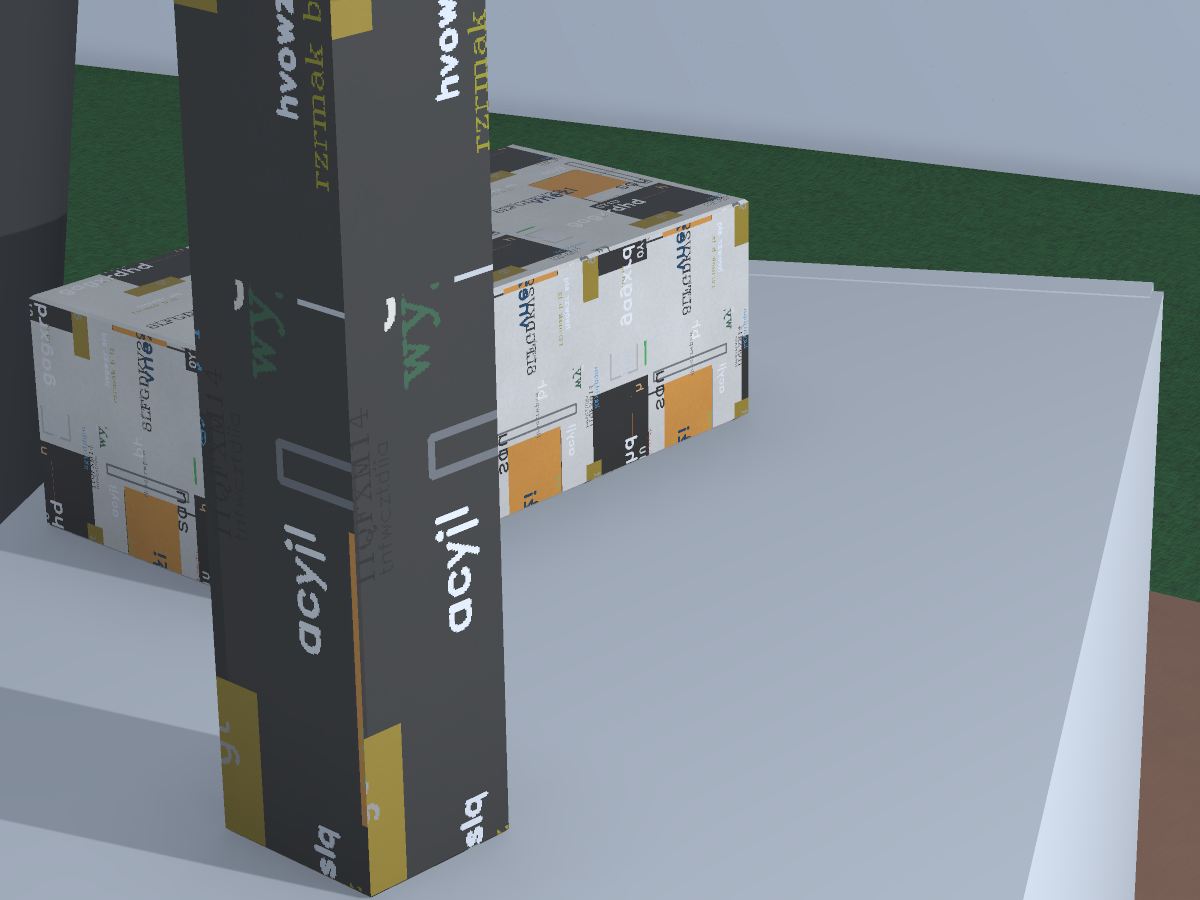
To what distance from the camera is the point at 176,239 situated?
172.01 inches

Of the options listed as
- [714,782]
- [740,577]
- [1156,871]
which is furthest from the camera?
[1156,871]

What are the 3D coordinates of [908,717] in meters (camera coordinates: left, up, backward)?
(-0.068, -0.059, -0.734)

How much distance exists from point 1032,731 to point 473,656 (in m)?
0.136

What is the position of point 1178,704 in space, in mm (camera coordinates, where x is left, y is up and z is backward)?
(-269, -118, -1548)

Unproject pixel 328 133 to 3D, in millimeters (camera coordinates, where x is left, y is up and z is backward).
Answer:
(49, 58, -605)

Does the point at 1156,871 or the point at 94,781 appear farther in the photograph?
the point at 1156,871

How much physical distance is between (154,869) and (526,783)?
0.083 metres

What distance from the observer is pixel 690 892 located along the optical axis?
66.1 cm

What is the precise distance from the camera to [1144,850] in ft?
4.645

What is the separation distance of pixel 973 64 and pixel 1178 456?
1.123 m

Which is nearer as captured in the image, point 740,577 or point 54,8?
point 740,577

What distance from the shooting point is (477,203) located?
63.5 centimetres

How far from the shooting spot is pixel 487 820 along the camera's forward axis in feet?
2.231

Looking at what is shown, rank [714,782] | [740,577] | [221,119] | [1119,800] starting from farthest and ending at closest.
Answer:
[1119,800]
[740,577]
[714,782]
[221,119]

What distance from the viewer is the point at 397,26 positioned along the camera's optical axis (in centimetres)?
60.8

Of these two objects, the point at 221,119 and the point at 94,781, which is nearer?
the point at 221,119

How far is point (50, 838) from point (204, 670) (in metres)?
0.084

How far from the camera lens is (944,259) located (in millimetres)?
4239

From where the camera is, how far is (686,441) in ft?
2.933

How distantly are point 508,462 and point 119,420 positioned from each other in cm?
9.9

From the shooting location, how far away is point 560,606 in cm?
79.3

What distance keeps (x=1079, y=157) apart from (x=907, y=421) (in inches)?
145.78
